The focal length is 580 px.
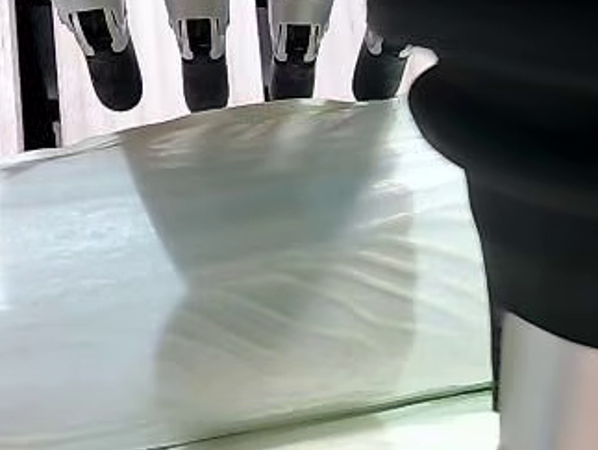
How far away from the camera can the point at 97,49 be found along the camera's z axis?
15.3 cm

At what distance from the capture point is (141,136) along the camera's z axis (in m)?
0.121

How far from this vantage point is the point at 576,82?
49mm

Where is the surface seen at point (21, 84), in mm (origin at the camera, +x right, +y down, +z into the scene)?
(-106, -54, 216)

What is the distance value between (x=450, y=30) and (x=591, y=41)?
0.012m

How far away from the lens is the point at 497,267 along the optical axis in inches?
2.40

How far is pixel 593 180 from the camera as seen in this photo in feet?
0.164

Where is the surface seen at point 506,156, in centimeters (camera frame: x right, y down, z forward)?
(1.8, -0.6, 5.4)

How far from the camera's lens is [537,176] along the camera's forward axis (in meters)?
0.053

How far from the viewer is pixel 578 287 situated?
55mm

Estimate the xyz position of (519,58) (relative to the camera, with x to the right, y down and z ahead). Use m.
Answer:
(0.018, -0.014, 0.050)

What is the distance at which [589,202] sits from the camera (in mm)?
51

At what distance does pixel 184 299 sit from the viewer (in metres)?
0.107
